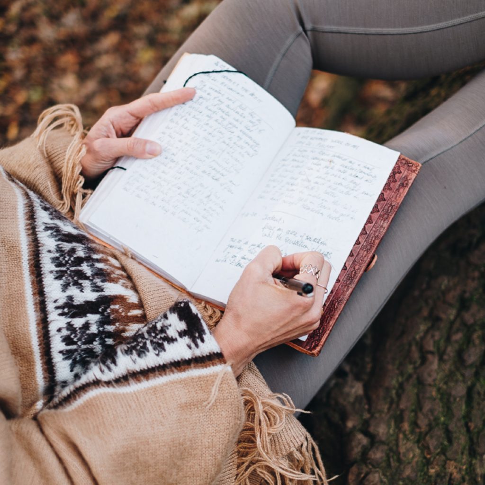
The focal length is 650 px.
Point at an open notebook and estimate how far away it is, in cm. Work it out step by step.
Location: (236, 185)
Opposite edges: (87, 202), (417, 168)
Size in pixels = √((417 − 87)² + (202 − 168)²) = 332 px
Physical size ≈ 29.8 cm
Distance = focal length × physical size ÷ size in pixels = 650 × 29.8 ÷ 332 = 58.3 cm
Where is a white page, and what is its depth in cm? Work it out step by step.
Location: (194, 169)
Opposite edges: (138, 256), (250, 80)
Size in pixels = √((250 − 138)² + (256 − 80)²) = 209 px
Physical size ≈ 18.9 cm
Distance = focal length × physical size ÷ size in pixels = 650 × 18.9 ÷ 209 = 58.8 cm
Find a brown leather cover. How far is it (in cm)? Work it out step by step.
Location: (362, 252)
Opposite edges: (307, 352), (411, 160)
Size in pixels = √((411 − 307)² + (352 − 160)²) = 218 px
Physical size ≈ 19.1 cm
Distance = focal length × physical size ÷ size in pixels = 650 × 19.1 ÷ 218 = 56.9 cm
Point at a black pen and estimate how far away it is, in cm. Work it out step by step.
Location: (296, 285)
Opposite edges: (273, 275), (312, 292)
Size in pixels = √((312 − 273)² + (292 − 275)²) = 43 px
Physical size ≈ 3.4 cm
Distance = focal length × physical size ÷ size in pixels = 650 × 3.4 ÷ 43 = 51.4 cm
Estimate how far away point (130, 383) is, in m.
0.488
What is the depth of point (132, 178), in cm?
57.7
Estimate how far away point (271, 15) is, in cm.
63.3
